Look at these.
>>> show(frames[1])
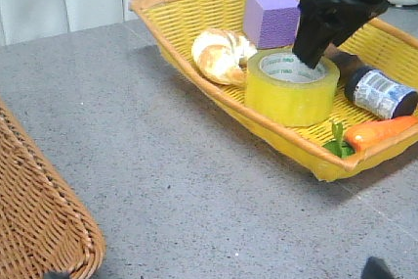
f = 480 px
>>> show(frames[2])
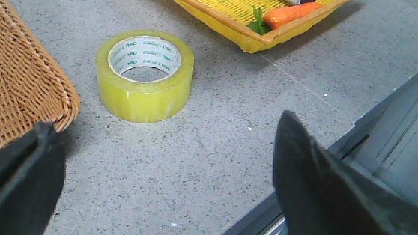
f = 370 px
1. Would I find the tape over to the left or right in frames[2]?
left
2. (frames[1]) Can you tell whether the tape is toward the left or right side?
right
